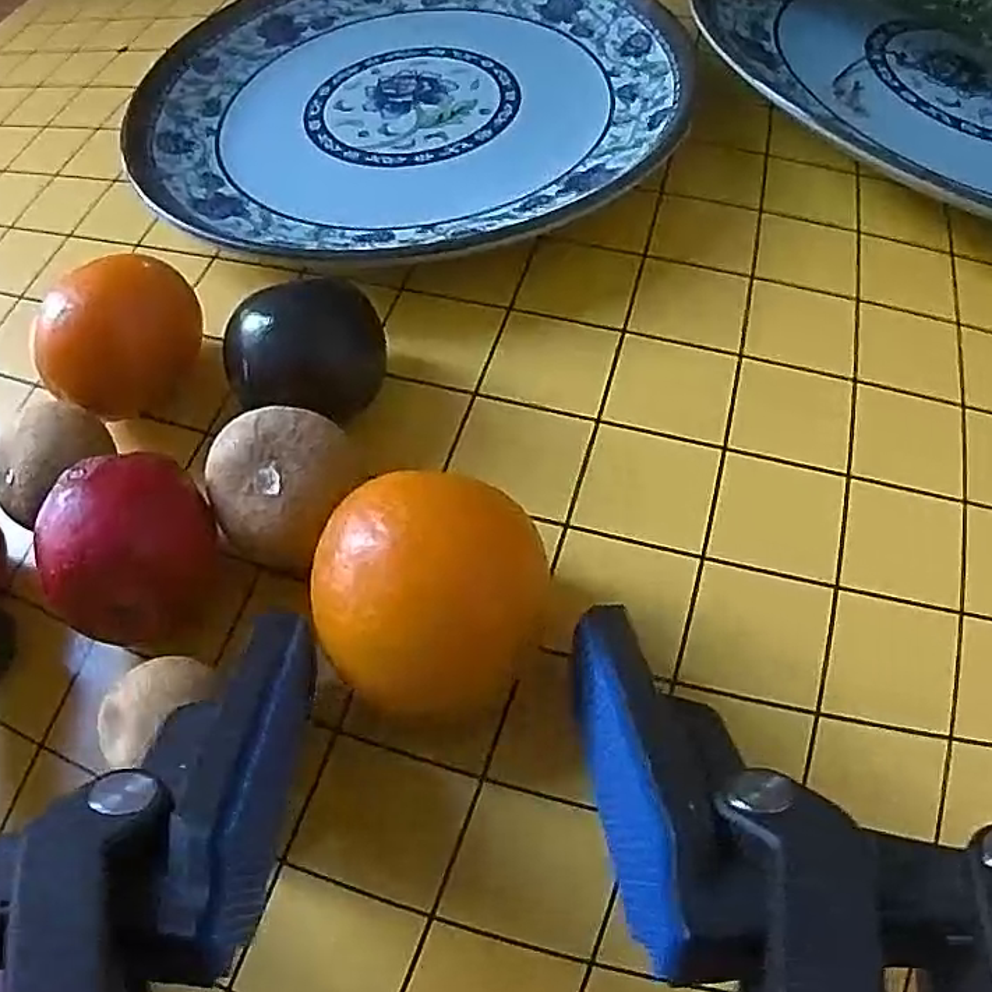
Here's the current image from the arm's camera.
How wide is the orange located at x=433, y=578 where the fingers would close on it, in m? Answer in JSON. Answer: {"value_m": 0.031}
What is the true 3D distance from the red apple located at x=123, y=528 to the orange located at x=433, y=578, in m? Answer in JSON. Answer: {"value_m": 0.047}
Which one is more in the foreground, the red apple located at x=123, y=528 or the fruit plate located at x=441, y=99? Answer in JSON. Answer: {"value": "red apple"}
